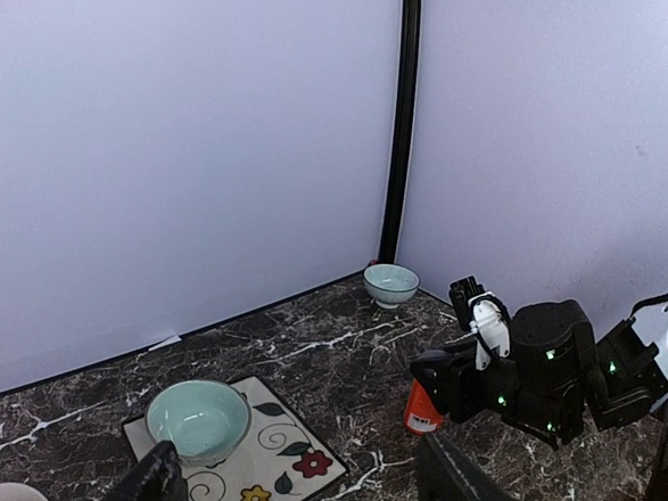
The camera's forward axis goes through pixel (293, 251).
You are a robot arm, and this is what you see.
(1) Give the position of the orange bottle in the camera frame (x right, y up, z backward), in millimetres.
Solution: [165, -214, -448]
